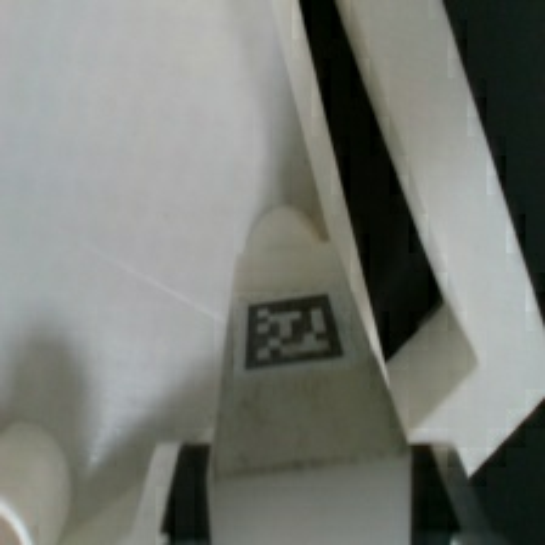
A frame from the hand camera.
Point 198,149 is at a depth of 5.1 in.
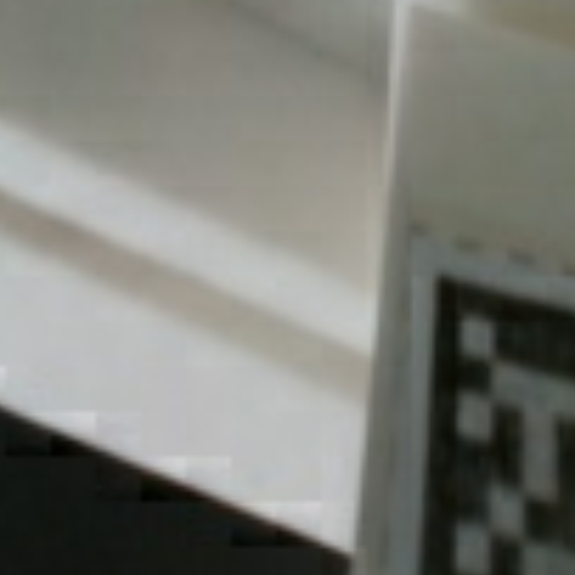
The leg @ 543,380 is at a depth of 2.7 in.
